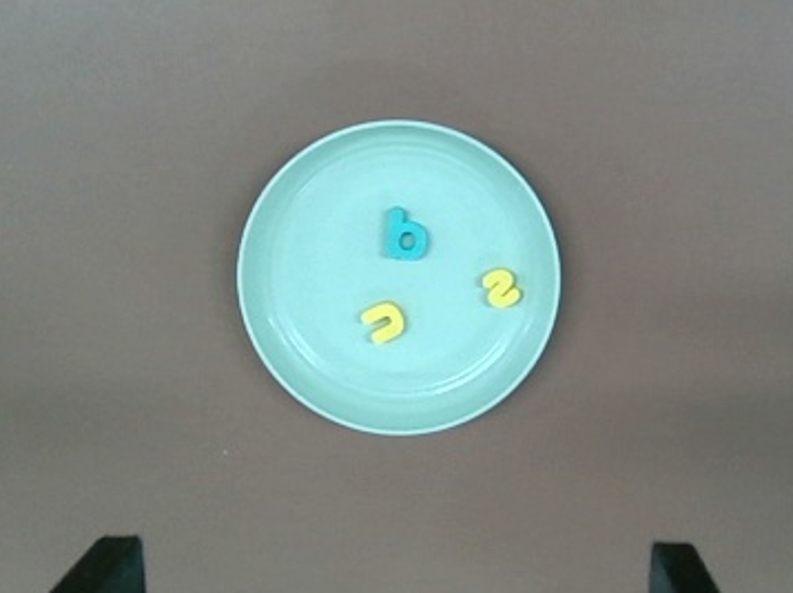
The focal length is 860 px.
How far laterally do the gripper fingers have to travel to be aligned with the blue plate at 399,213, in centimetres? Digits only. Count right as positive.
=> -2.4
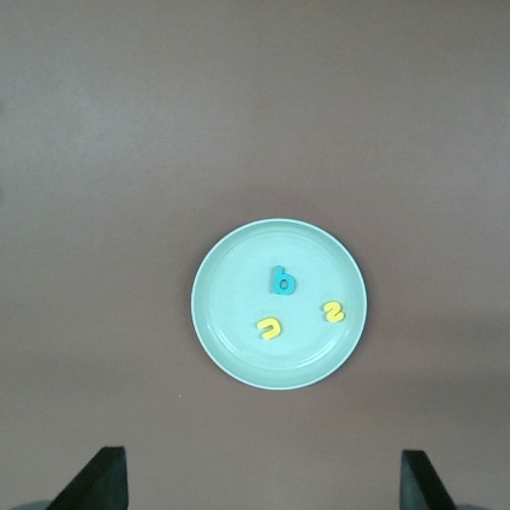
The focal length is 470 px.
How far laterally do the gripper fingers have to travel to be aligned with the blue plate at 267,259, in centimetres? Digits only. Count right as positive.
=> -2.2
